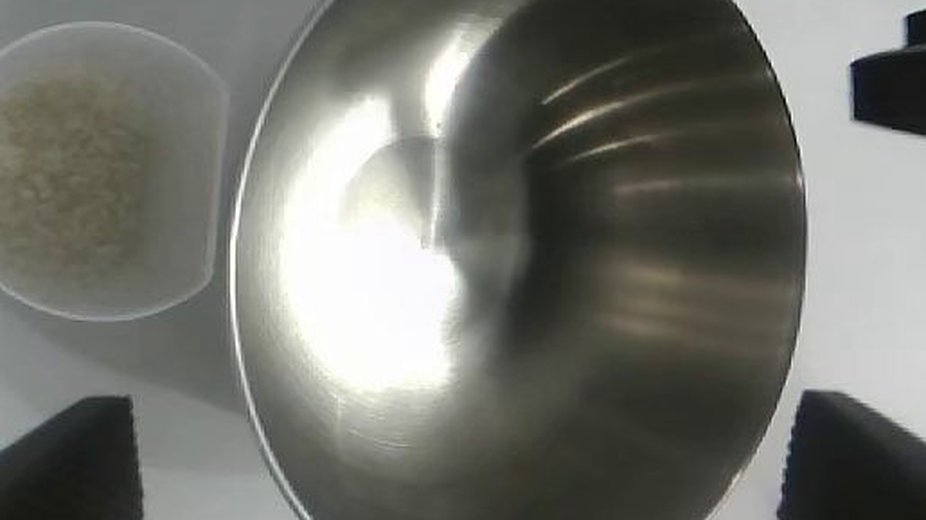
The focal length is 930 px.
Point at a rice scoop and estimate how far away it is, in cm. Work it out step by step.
Location: (89, 168)
Opposite edges: (57, 26), (57, 315)
Size in pixels = 315 − 26 = 289 px
Actual size ≈ 8.5 cm
Depth = focal length × actual size / size in pixels = 930 × 8.5 / 289 = 27.4 cm
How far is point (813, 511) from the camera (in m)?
0.116
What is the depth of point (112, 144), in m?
0.294
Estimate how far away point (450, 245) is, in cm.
35.6
